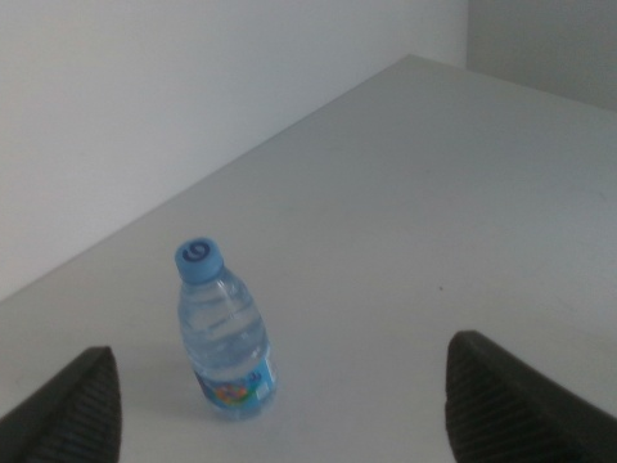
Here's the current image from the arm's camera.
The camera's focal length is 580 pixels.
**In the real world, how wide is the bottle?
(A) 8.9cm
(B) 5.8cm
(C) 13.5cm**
(B)

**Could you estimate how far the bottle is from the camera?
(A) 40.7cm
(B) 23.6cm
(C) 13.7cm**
(A)

